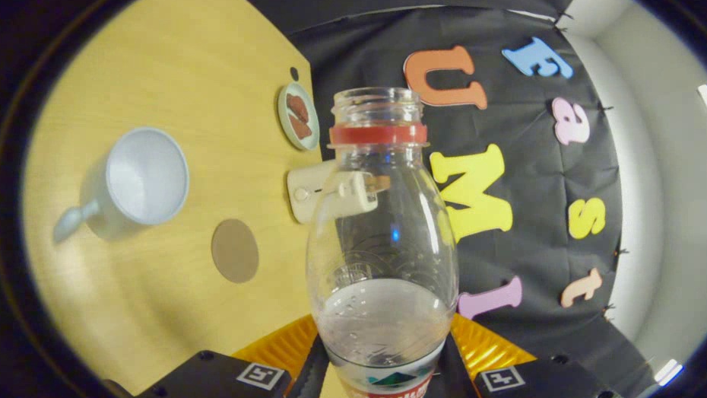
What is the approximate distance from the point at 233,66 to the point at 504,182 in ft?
3.105

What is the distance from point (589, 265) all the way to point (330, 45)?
1.650m

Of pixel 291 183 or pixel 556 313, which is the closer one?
pixel 291 183

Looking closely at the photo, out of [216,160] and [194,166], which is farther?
[216,160]

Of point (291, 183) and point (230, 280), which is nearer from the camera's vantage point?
point (230, 280)

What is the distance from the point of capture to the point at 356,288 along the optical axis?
8.3cm

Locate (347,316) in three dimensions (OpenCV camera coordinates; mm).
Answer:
(-4, 50, 85)

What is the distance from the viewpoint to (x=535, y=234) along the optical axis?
0.793m

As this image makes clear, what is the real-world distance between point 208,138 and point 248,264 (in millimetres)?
248

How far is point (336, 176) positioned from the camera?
0.092m

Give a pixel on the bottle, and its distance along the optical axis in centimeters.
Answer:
(382, 238), 8.2 centimeters

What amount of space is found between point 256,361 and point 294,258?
45.4 cm

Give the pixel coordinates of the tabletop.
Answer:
(180, 86)

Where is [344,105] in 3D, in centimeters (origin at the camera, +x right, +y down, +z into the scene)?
(-0.4, -3.9, 8.5)

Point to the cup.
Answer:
(134, 181)

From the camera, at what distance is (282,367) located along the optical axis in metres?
0.078

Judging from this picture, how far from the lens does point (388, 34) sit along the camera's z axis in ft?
2.699

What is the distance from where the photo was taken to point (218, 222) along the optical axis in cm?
34.0

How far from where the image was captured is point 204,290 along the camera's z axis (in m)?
0.269

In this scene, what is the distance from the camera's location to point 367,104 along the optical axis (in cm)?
8.1
